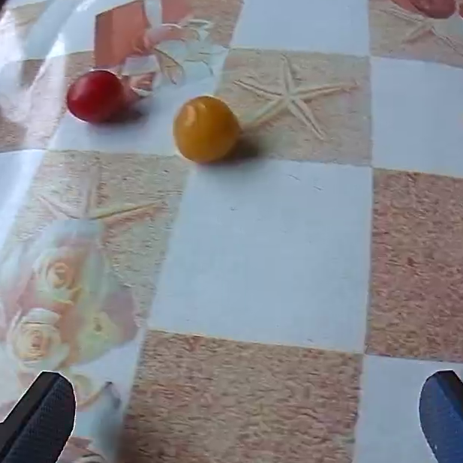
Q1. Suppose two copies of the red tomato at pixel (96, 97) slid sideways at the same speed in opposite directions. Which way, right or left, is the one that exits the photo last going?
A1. right

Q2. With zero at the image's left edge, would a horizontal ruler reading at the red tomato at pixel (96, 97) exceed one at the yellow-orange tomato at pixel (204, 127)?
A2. no

